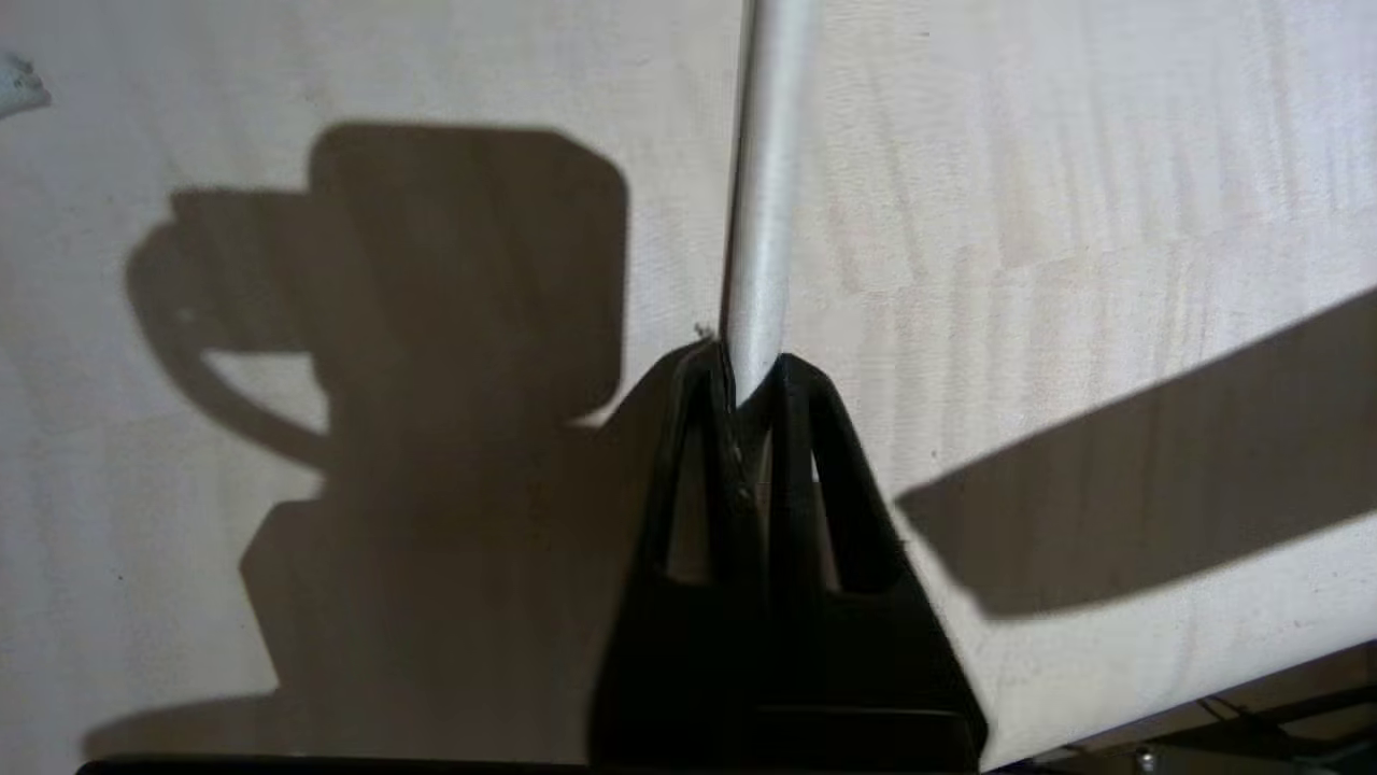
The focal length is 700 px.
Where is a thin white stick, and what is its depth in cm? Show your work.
Position in the image: (777, 36)
Edges: (732, 197), (793, 203)
Apparent span = sqrt((793 - 732)**2 + (203 - 197)**2) = 61 px
Actual span ~ 1.1 cm
Depth = focal length * actual span / apparent span = 700 * 1.1 / 61 = 12.6 cm
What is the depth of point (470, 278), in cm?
11.5
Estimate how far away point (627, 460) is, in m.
0.127
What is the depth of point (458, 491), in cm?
12.1
